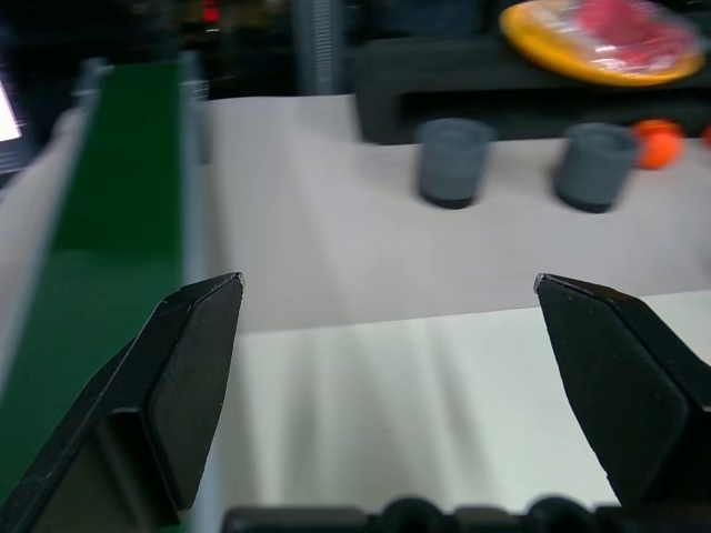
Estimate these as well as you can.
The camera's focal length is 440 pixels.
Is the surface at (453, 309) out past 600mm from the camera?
no

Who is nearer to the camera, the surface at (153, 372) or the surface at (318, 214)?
surface at (153, 372)

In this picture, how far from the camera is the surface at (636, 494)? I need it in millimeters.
69

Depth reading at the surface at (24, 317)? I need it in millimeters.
197

